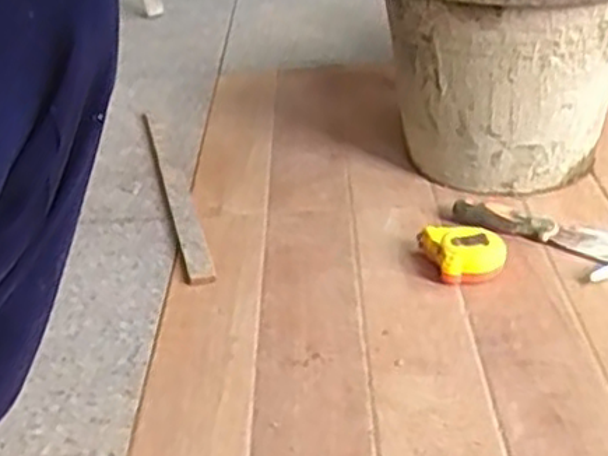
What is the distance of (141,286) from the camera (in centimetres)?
93.5

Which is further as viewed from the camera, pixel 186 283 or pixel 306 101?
pixel 306 101

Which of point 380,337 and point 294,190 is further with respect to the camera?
point 294,190

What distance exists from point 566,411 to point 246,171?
0.566 metres

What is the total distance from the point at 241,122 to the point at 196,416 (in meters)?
0.635

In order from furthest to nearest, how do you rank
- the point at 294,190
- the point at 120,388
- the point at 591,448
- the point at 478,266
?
the point at 294,190, the point at 478,266, the point at 120,388, the point at 591,448

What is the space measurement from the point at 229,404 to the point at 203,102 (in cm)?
68.5

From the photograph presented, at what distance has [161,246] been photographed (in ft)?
3.280

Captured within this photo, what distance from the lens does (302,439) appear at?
28.23 inches

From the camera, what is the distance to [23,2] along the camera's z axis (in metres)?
0.409

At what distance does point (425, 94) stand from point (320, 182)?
16.8 centimetres

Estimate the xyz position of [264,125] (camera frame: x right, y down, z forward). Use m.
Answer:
(-0.056, -0.147, 1.289)

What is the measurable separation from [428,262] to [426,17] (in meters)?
0.259

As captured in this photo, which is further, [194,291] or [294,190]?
[294,190]

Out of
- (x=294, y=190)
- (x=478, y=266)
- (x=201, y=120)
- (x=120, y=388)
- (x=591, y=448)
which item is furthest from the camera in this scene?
(x=201, y=120)

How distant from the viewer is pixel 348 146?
1197mm

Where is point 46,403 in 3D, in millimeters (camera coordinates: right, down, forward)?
(-222, 151, 781)

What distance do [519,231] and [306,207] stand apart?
24.4cm

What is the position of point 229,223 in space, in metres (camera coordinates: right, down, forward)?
(-0.086, -0.006, 1.051)

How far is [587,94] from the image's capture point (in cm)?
99.8

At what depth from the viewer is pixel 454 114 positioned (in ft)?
3.302

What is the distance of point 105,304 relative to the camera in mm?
908

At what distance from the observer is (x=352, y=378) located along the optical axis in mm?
779
